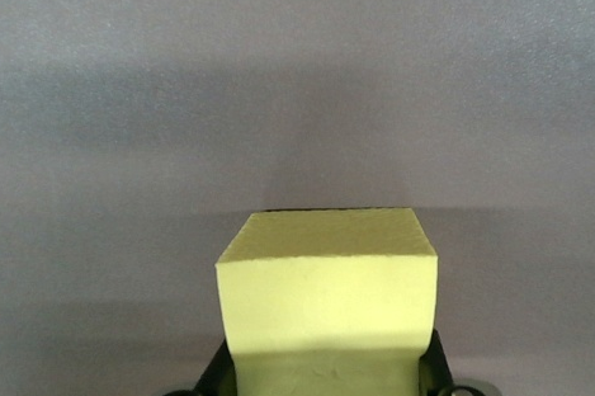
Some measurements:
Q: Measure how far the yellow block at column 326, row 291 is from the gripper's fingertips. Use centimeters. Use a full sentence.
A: The straight-line distance between the gripper tips and the yellow block at column 326, row 291 is 4.4 cm.
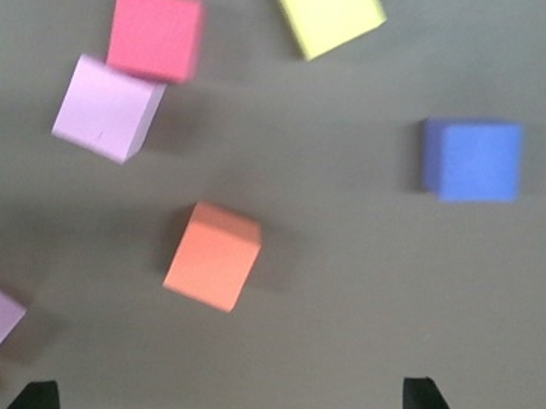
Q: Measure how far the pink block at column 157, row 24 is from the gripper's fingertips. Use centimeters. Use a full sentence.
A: The straight-line distance between the gripper tips and the pink block at column 157, row 24 is 32.3 cm.
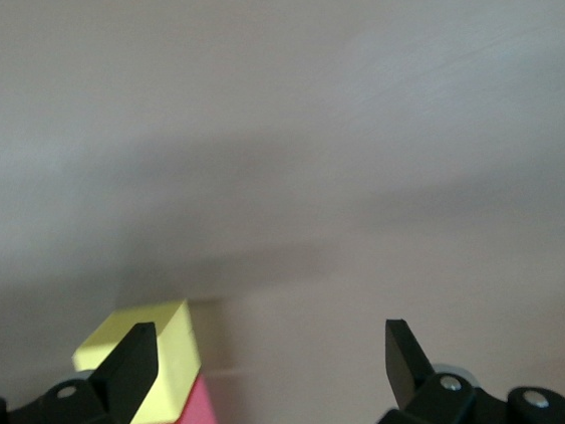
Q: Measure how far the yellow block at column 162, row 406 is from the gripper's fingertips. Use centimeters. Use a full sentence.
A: The straight-line distance between the gripper tips and the yellow block at column 162, row 406 is 15.7 cm.
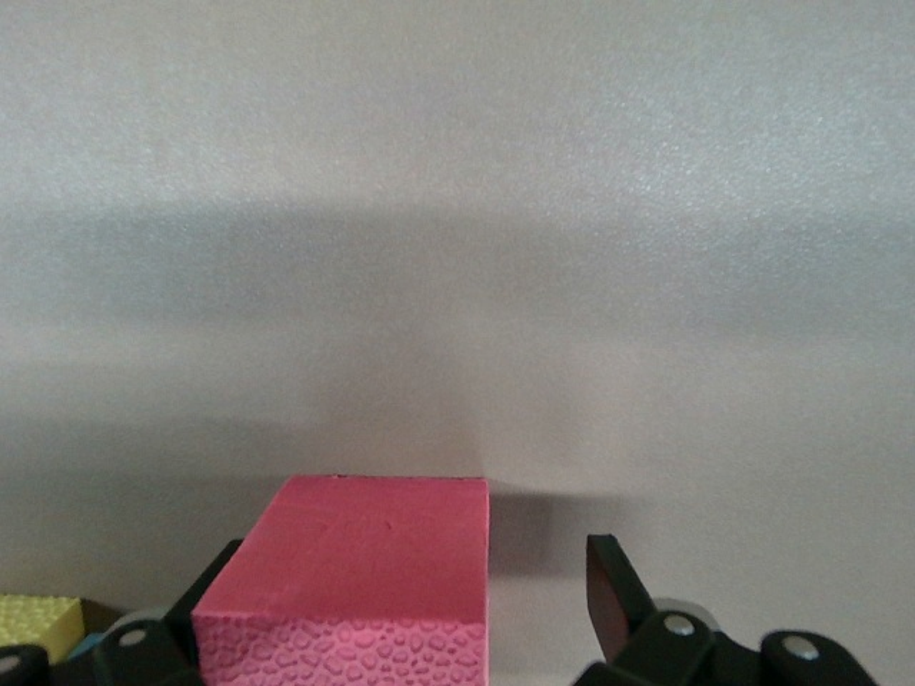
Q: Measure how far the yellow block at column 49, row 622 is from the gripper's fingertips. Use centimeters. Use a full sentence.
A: The straight-line distance between the gripper tips and the yellow block at column 49, row 622 is 11.9 cm.
